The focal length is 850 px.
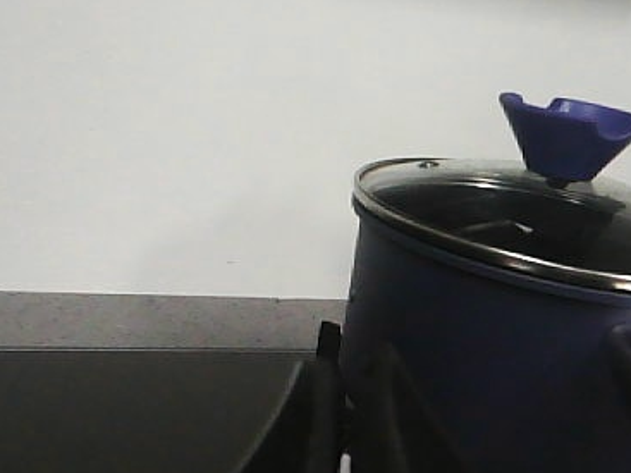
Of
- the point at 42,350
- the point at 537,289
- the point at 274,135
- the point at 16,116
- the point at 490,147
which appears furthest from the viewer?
the point at 490,147

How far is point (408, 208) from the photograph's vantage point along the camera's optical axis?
325 mm

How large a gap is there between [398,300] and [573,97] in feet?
1.25

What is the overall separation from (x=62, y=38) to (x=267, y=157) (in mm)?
154

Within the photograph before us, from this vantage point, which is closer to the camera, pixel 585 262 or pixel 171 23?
pixel 585 262

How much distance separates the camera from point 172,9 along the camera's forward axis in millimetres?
547

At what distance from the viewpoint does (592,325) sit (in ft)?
0.92

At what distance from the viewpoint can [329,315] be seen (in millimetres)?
610

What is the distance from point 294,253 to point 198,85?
0.14 m

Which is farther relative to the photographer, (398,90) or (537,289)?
(398,90)

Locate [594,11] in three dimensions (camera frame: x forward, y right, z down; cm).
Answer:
(62.1, 20.9, -16.9)

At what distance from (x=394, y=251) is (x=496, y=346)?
0.170 feet

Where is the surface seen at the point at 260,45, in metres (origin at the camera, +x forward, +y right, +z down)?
(0.568, -0.037, -0.129)

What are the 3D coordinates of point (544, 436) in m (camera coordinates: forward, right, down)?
(0.297, 0.079, 0.069)

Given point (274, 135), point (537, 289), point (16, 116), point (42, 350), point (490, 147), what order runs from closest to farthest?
point (537, 289)
point (42, 350)
point (16, 116)
point (274, 135)
point (490, 147)

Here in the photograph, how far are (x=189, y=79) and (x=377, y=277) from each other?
283 millimetres

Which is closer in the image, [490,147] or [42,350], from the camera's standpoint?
[42,350]

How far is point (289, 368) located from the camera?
52.3 cm

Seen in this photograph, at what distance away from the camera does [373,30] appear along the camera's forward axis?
1.918 feet

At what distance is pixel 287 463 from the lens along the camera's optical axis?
82 millimetres

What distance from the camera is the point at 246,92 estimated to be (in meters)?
0.58

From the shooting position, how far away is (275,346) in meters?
0.55

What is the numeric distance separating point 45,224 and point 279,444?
519 mm
